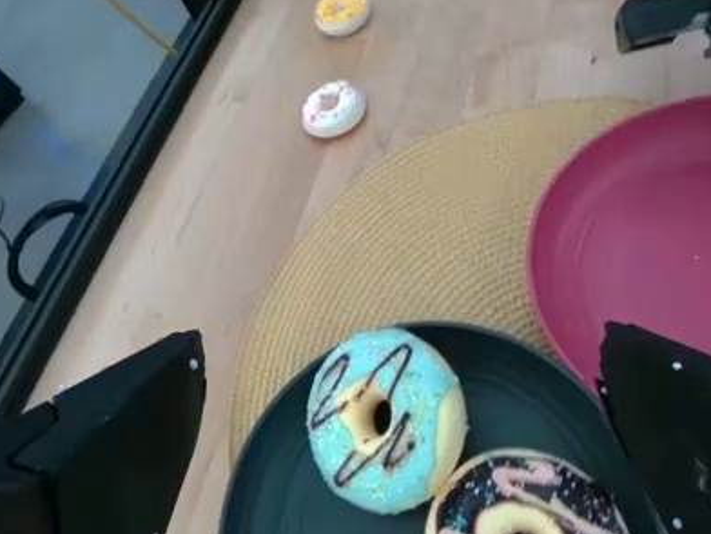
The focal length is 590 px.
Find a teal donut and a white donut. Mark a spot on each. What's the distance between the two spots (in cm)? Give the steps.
Teal donut: pixel (387, 407), depth ≈ 28.6 cm
White donut: pixel (334, 104), depth ≈ 43.5 cm
Offset in the image plane ≈ 18.3 cm
Depth offset = 43.5 − 28.6 = 14.9 cm
Straight-line distance = √(offset in the image plane² + depth offset²) = √(18.3² + 14.9²) = 23.6 cm
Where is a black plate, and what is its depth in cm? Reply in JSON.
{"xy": [532, 411], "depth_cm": 28.0}
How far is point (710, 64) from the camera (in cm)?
36.3
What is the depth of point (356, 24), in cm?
49.3
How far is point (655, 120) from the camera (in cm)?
32.6
